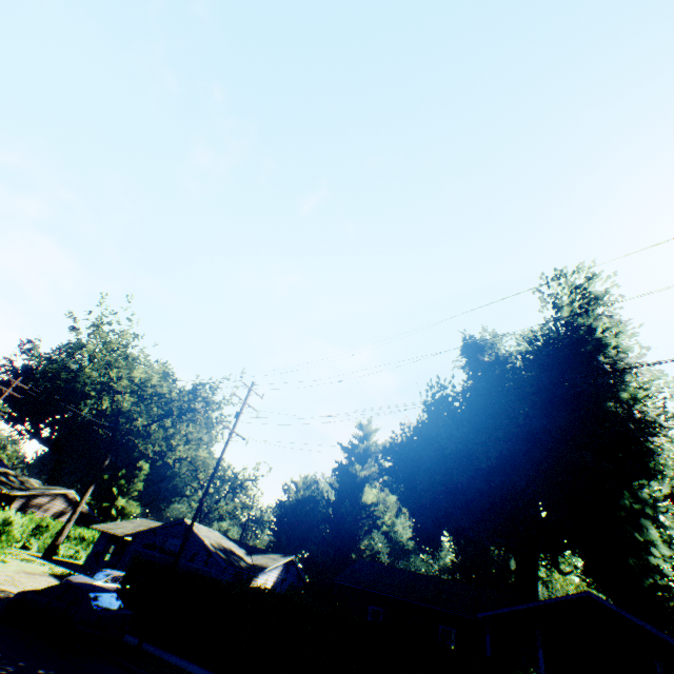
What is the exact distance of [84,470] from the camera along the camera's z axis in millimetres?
70125

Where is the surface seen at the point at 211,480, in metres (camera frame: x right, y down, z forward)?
(-6.06, 6.92, 16.22)

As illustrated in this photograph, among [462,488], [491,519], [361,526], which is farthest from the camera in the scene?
[361,526]

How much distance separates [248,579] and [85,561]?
2017 centimetres

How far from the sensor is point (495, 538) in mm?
25500

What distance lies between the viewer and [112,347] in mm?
42062

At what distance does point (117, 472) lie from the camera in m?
64.9

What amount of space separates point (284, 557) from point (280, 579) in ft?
6.58

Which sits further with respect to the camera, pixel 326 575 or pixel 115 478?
pixel 115 478

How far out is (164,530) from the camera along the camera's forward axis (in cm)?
2898

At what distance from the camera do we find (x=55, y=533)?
38312 mm

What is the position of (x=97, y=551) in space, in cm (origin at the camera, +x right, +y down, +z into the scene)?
(-2513, 2248, 3534)

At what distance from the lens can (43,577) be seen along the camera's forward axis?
2328 cm

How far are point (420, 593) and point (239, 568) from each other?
13888 millimetres

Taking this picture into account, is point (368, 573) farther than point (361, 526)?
No

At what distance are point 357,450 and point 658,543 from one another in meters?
31.8

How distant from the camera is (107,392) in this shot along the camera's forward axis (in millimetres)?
47000

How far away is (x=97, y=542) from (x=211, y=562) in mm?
19302

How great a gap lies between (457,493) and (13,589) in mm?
29642

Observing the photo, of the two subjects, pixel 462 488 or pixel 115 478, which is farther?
pixel 115 478

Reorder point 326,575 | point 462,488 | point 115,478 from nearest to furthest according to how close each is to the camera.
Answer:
point 462,488, point 326,575, point 115,478

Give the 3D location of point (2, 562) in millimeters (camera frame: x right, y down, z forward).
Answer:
(-24200, 16349, 24391)

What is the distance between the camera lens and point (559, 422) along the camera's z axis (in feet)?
80.2
